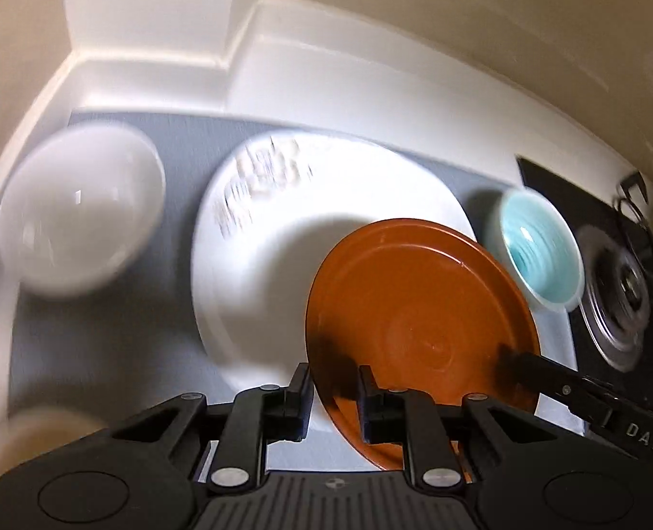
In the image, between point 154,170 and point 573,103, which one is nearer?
point 154,170

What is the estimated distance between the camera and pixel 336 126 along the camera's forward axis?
1.171ft

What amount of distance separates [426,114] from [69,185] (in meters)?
0.391

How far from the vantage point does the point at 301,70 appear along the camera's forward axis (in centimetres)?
38.0

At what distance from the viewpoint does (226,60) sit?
0.294m

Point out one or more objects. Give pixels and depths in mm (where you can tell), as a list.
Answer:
- grey mat (100, 332): 218 mm
- white bowl (81, 217): 240 mm
- beige bowl (38, 438)
- light blue bowl (540, 251): 355 mm
- orange plate (418, 313): 188 mm
- large white plate (264, 275): 258 mm

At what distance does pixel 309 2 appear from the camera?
0.356m

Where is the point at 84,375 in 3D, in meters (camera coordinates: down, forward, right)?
(0.073, 0.203, -0.169)

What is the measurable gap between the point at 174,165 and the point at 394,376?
239 mm

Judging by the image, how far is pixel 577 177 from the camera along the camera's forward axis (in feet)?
1.601

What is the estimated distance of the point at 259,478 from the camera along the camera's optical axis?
60 mm

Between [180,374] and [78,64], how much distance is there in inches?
11.38

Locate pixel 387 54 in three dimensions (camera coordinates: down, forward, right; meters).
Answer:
(-0.273, 0.409, 0.076)

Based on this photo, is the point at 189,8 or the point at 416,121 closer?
the point at 189,8

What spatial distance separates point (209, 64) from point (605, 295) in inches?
20.64

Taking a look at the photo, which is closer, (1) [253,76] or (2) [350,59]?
(1) [253,76]

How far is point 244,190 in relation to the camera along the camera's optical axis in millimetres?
270

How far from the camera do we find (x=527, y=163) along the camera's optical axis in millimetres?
445
